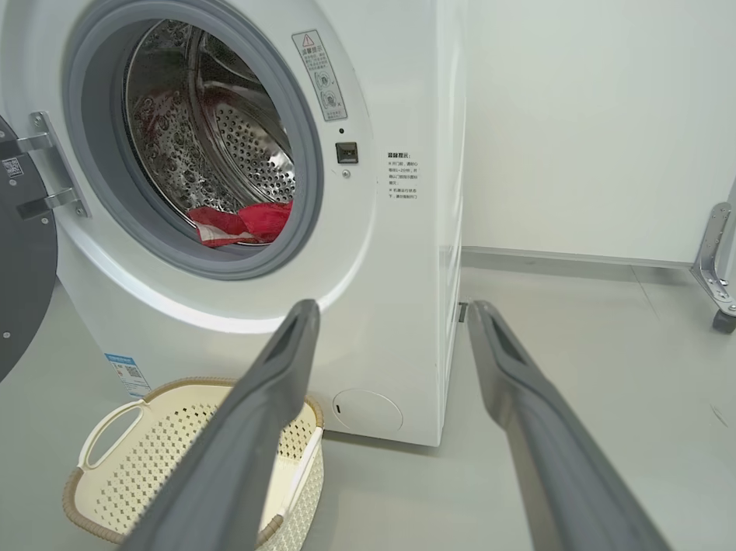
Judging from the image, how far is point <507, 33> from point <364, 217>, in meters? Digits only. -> 0.590
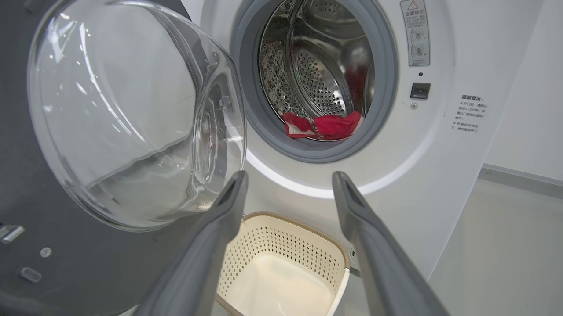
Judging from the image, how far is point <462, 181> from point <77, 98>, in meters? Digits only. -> 0.432
